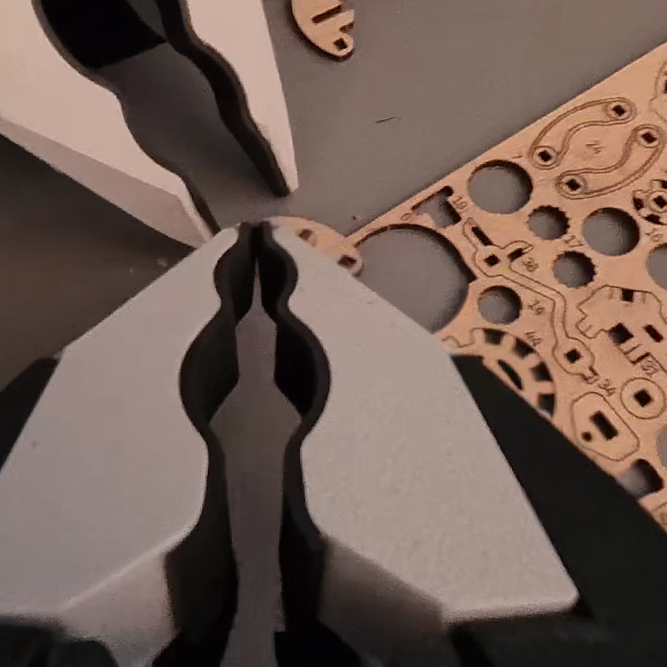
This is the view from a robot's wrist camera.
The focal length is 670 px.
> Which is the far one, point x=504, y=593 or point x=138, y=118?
point x=138, y=118
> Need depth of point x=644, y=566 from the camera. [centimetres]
approx. 7.4 cm
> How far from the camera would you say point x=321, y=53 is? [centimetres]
approx. 19.6 cm
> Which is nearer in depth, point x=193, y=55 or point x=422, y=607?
point x=422, y=607
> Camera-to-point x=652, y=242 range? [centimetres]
approx. 16.9 cm
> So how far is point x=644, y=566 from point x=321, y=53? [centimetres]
approx. 16.6 cm
